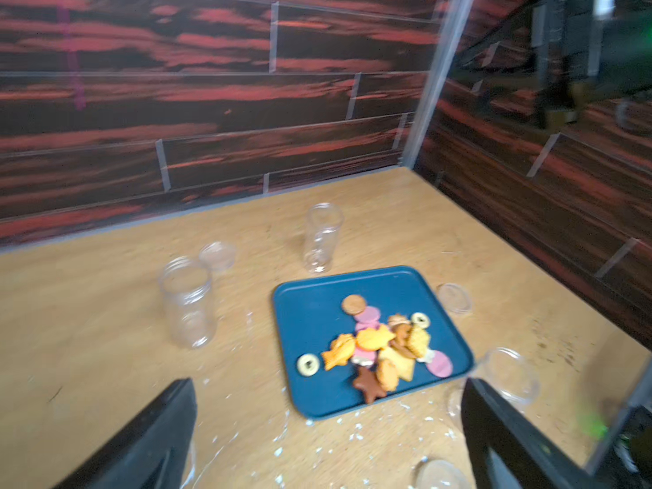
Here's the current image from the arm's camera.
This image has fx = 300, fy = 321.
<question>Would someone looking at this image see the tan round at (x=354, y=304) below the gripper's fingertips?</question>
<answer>No.</answer>
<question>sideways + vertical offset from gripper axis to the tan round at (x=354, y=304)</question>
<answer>58 millimetres to the right / 269 millimetres down.</answer>
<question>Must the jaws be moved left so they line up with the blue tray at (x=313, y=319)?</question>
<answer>Yes.</answer>
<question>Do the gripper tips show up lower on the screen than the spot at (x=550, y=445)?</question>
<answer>No.</answer>
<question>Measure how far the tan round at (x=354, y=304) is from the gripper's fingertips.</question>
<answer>447 millimetres.</answer>
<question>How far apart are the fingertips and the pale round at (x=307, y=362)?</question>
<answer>382 millimetres.</answer>
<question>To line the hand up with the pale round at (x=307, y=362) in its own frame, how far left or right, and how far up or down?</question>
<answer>22 millimetres to the left / 286 millimetres down.</answer>
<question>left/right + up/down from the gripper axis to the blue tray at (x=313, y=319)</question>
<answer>15 millimetres to the left / 273 millimetres down.</answer>
